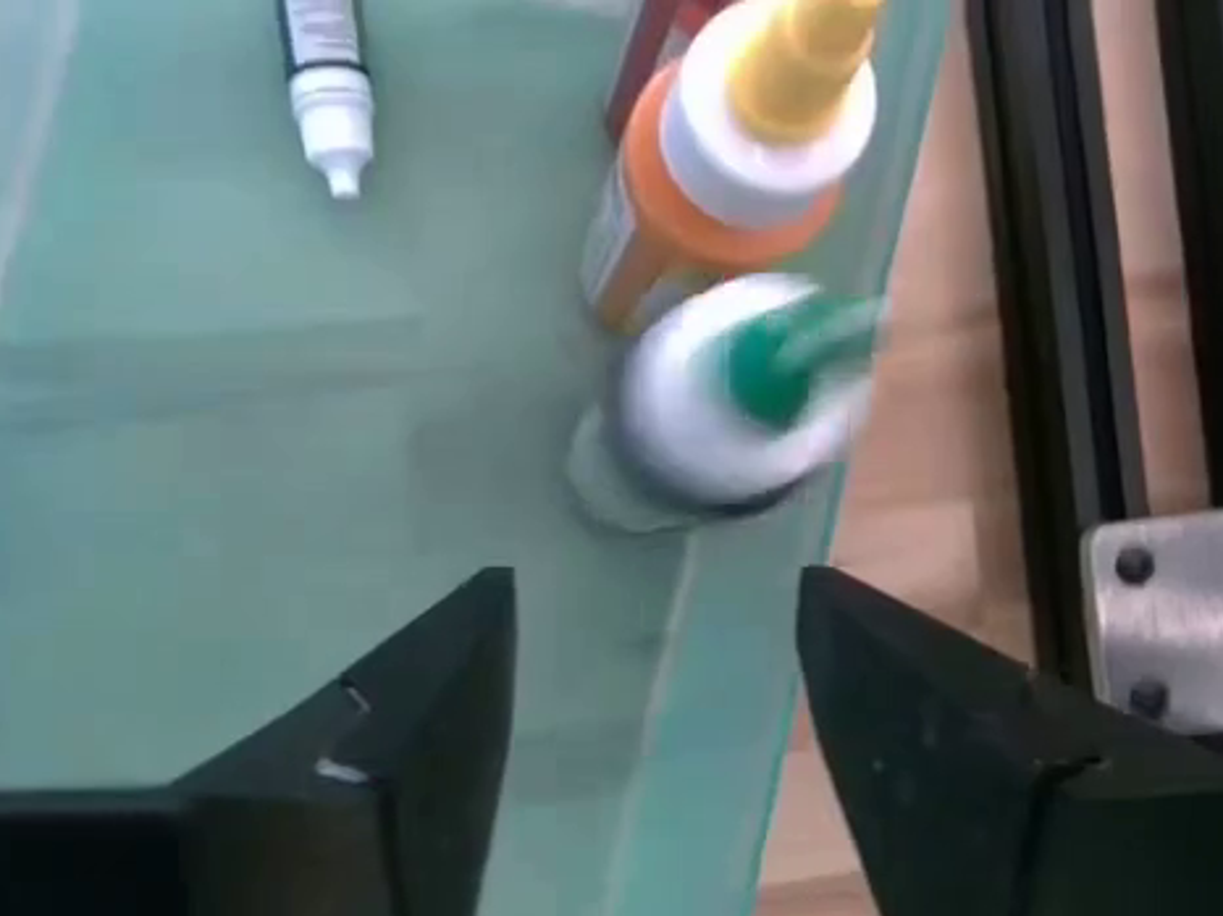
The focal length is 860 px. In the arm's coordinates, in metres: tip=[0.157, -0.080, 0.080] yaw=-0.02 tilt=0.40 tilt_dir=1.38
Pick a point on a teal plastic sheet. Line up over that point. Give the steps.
Teal plastic sheet: pixel (153, 473)
Where the gripper would land: (608, 559)
Error right in the image ≈ -0.104 m
Error up in the image ≈ 0.020 m
Image right, in the arm's axes = (cos(yaw), sin(yaw)) = (cos(-0.02), sin(-0.02)) = (1.000, -0.020)
Image up, in the arm's axes = (-sin(yaw), cos(yaw)) = (0.020, 1.000)
Move = error right × image right + error up × image up = -0.104 × (1.000, -0.020) + 0.020 × (0.020, 1.000) = (-0.104, 0.022) m
Goal = tip + move = (0.157, -0.080) + (-0.104, 0.022) = (0.053, -0.058) m
Length of the move = √((-0.104)² + 0.022²) = 0.106 m
Lined up before the move (within 0.02 m)? 0.106 ≥ 0.02, so no
